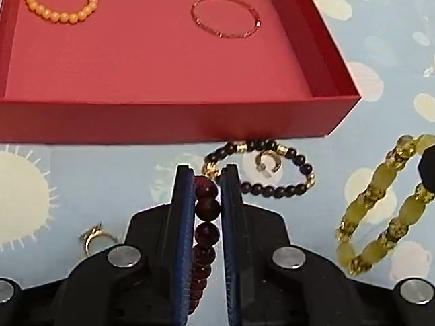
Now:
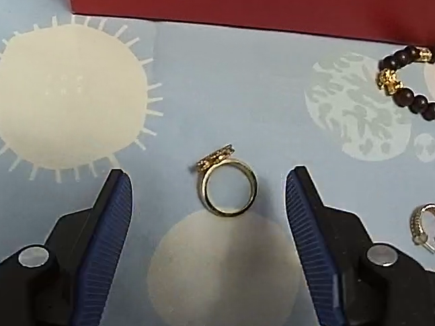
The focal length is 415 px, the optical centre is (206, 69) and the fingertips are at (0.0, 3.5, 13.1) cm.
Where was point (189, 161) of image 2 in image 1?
[77, 234]
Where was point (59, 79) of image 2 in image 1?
out of view
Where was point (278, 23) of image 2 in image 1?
[132, 140]
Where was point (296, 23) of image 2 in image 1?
[146, 138]
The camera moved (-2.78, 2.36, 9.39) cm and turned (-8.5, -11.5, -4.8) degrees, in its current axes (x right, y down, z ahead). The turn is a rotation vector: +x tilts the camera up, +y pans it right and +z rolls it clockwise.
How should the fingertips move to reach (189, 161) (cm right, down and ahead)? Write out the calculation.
Match in image 1: (77, 234)
Lens distortion: too large to triangulate
Depth ≈ 14.0 cm
Right of the camera = (x - centre x) · depth / focal length = (189 - 206) · 14.0 / 415 = -0.6 cm
Down from the camera = (y - centre y) · depth / focal length = (161 - 69) · 14.0 / 415 = 3.1 cm
From the fingertips = (right, down, depth) - fingertips = (-0.6, 3.1, 14.0) - (0.0, 3.5, 13.1) = (-0.6, -0.4, 0.9) cm
If I closed now, would that point be between the fingertips? maybe
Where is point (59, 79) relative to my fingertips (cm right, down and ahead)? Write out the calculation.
Match in image 1: out of view, so can't triangulate
Depth ≈ 14.8 cm
Right of the camera ≈ -5.5 cm
Down from the camera ≈ 0.4 cm
From the fingertips = (right, down, depth) - fingertips = (-5.5, 0.4, 14.8) - (0.0, 3.5, 13.1) = (-5.5, -3.1, 1.7) cm
If I closed now, would that point be between the fingertips? no
